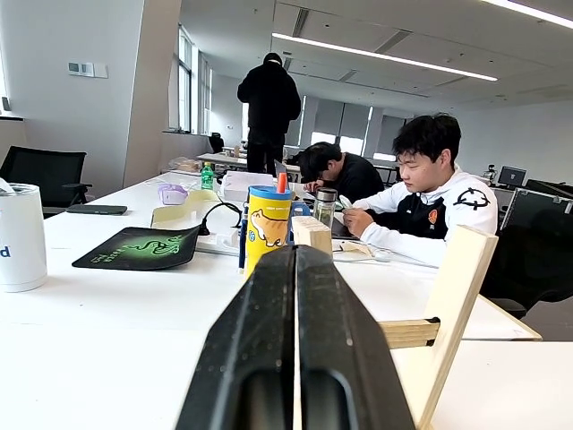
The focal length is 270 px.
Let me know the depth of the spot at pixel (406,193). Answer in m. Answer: 1.184
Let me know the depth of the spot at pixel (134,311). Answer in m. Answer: 0.444
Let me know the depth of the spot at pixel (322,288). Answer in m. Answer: 0.067
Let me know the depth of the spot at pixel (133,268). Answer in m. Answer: 0.576
